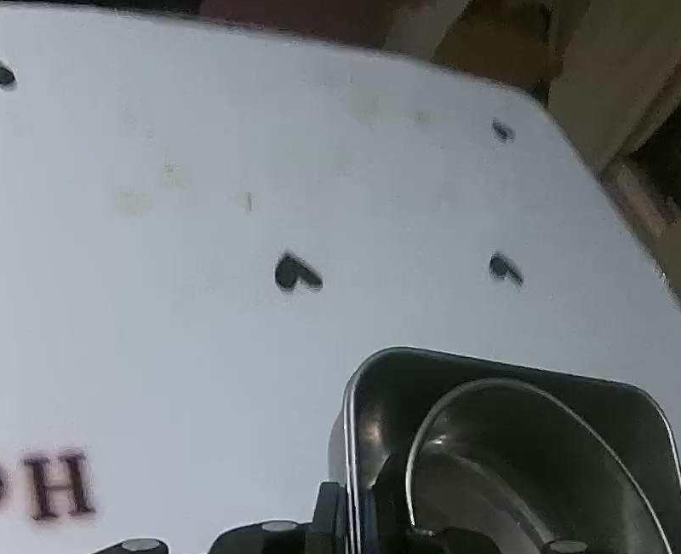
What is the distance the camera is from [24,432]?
0.718 feet

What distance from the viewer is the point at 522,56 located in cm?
248.4

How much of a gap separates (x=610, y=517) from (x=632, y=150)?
250.3cm

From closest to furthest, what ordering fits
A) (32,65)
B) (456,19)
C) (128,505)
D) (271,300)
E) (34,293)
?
(128,505), (34,293), (271,300), (32,65), (456,19)

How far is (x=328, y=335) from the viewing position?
31.6 centimetres

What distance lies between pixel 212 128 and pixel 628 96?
2350 mm

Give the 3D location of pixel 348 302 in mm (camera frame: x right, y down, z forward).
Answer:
(4, 14, 337)

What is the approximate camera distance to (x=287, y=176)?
15.08 inches

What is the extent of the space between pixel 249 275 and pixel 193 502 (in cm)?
12.5

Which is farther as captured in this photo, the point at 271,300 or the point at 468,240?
the point at 468,240

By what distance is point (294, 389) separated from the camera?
0.943 feet

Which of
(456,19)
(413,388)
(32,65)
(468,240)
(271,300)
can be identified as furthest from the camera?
(456,19)

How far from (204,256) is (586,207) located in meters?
0.367

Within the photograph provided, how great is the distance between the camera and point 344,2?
1864 mm

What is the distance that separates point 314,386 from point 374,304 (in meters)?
0.070

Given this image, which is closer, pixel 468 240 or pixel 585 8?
pixel 468 240

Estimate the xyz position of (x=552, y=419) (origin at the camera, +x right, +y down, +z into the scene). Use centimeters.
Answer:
(6.7, 4.4, 19.0)

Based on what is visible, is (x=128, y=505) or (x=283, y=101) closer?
(x=128, y=505)

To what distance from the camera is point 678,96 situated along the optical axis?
217.6 cm

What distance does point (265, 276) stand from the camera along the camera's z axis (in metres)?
0.324

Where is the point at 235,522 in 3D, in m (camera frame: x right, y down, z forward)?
(-0.042, 0.095, 0.233)

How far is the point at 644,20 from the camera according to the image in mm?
2190

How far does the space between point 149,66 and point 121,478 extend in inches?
11.09
